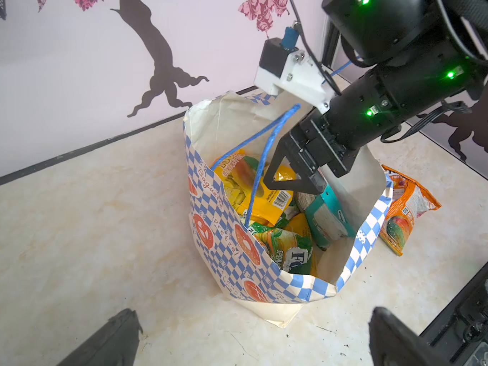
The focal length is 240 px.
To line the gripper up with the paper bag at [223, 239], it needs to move 1.2 inches to the left.
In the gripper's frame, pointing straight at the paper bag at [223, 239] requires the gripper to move down.
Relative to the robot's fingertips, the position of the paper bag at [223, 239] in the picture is higher.
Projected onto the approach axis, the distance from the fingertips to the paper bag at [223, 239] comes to 7.0 inches.
